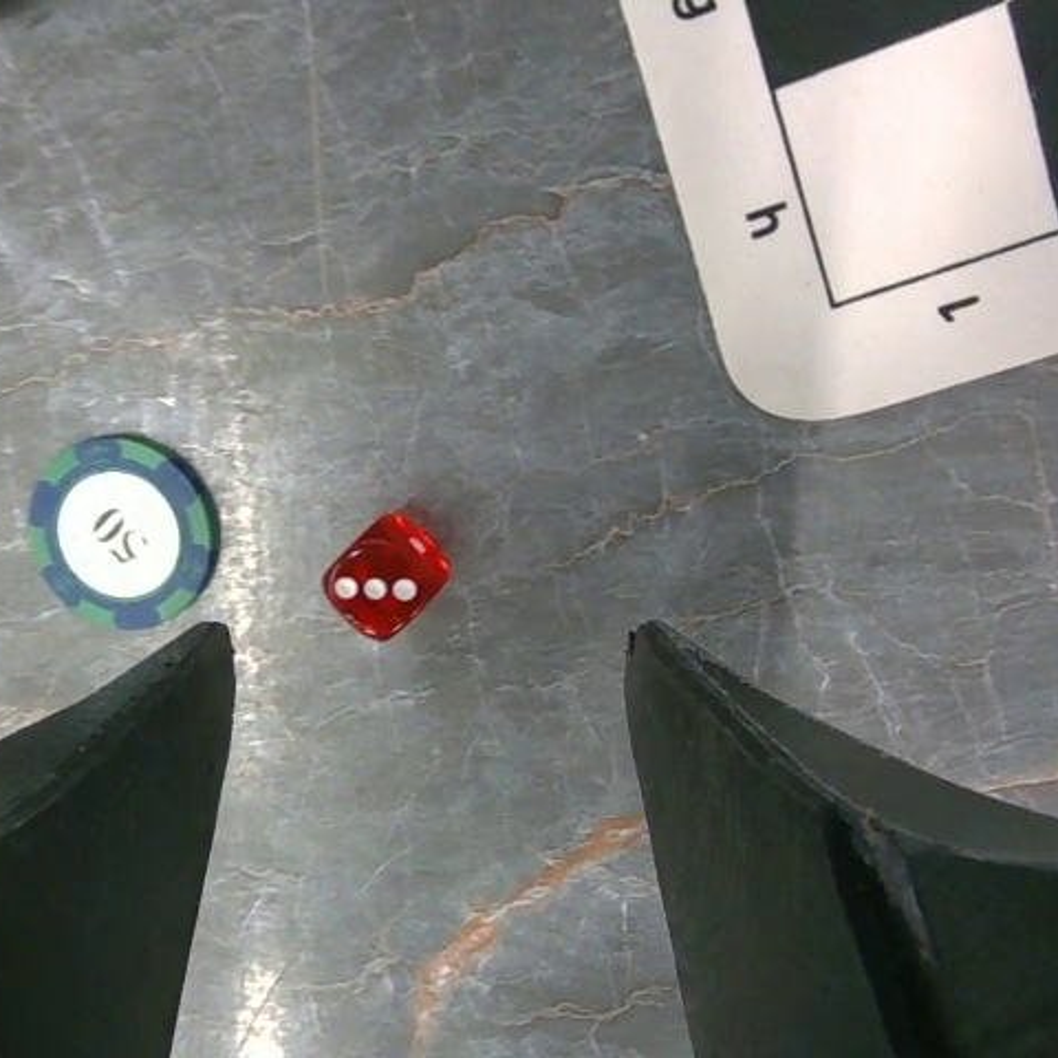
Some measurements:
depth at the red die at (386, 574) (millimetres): 171
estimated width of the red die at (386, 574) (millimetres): 21
